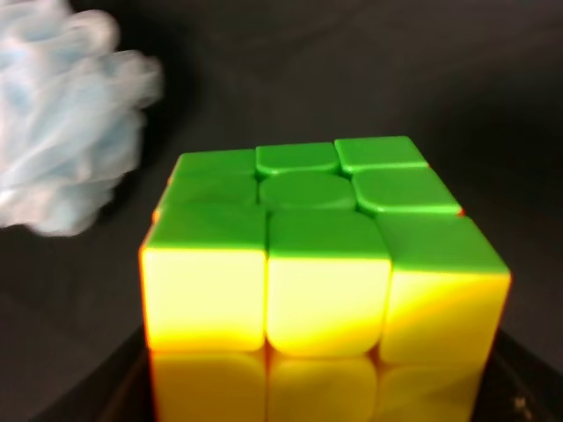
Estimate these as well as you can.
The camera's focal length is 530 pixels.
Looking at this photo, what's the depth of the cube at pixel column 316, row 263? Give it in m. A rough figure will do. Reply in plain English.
The cube at pixel column 316, row 263 sits 0.07 m from the camera.
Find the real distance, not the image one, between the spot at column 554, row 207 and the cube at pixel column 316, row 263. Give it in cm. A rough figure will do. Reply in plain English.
Between the spot at column 554, row 207 and the cube at pixel column 316, row 263, the distance is 27 cm.
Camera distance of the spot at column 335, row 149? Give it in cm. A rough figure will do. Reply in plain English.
From where the picture was taken, the spot at column 335, row 149 is about 11 cm away.
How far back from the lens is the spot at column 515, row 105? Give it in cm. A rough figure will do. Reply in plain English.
The distance between the lens and the spot at column 515, row 105 is 31 cm.
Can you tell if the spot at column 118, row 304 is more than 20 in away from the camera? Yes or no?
No
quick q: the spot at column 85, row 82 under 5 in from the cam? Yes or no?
No
